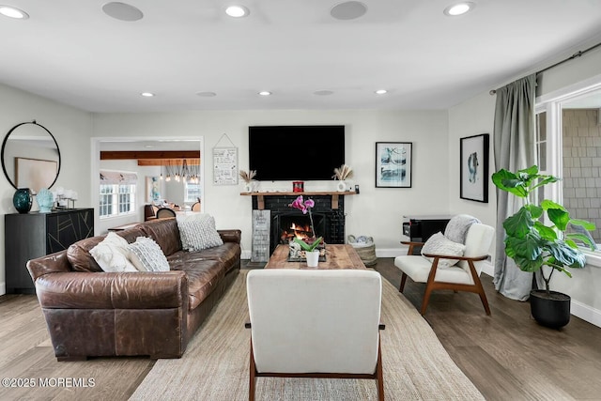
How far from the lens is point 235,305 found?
363cm

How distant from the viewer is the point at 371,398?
2.03m

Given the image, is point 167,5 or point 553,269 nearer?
point 167,5

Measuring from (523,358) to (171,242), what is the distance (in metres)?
3.59

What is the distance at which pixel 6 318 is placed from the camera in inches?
132

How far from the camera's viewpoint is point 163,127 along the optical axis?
19.1 ft

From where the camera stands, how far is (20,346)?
9.08ft

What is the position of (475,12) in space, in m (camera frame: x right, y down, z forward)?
(1.24, -1.33, 2.48)

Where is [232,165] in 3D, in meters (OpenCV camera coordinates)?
(-1.13, -0.58, 5.82)

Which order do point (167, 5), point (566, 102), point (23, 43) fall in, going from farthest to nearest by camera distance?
point (566, 102)
point (23, 43)
point (167, 5)

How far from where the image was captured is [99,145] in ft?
19.7

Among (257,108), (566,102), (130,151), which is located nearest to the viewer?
(566,102)

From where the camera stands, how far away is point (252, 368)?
181 centimetres

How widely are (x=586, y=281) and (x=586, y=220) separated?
2.20 ft

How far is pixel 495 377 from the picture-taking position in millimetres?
2252

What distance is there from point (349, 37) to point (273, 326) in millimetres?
2340

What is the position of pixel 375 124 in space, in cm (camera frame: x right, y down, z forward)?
(123, -126, 580)

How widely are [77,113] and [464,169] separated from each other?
6.06 m

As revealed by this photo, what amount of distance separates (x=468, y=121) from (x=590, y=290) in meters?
2.87

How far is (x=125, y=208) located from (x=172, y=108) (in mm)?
6255

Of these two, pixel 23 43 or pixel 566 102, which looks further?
pixel 566 102

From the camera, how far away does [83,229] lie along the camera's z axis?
4.69 m

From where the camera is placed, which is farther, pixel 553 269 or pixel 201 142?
pixel 201 142
